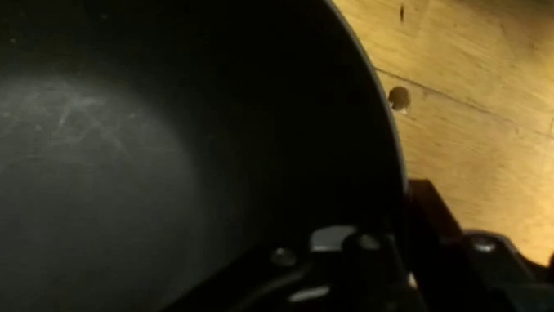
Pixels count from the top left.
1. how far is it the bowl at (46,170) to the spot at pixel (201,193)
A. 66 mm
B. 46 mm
B
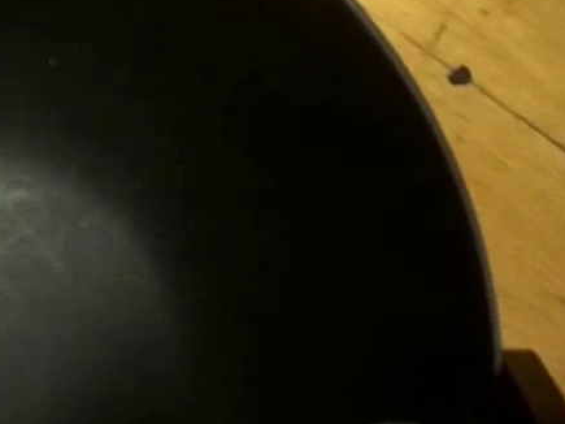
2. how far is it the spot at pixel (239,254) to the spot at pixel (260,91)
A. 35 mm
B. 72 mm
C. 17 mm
A
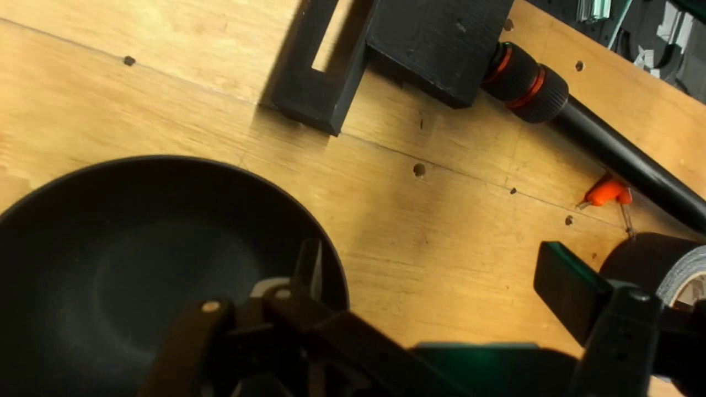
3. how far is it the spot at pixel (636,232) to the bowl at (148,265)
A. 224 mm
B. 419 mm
B
